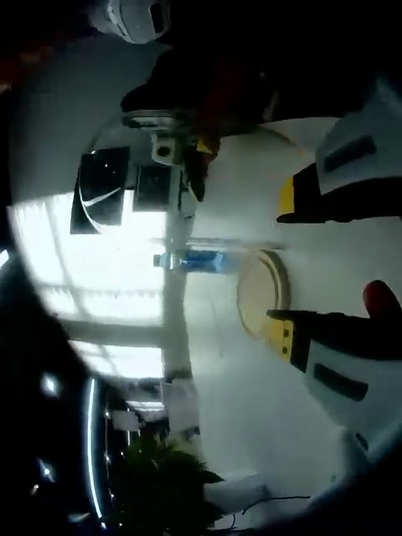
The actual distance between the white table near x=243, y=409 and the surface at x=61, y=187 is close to one hundred eighty-five centimetres.
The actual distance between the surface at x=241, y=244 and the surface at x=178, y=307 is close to one hundred ninety-one centimetres.
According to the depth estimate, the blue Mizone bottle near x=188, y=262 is fifty-two centimetres from the camera.
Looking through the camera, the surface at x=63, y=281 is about one hundred seventy-one centimetres away.
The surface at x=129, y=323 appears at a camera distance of two hundred twenty-six centimetres.
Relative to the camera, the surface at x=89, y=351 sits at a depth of two hundred fifty-nine centimetres.
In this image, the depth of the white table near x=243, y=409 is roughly thirty-two centimetres.
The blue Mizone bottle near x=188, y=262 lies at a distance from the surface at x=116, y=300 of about one hundred seventy-nine centimetres.
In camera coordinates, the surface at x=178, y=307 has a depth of two hundred twenty centimetres.
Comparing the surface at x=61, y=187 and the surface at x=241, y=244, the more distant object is the surface at x=61, y=187.
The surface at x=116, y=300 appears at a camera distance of one hundred ninety-eight centimetres.
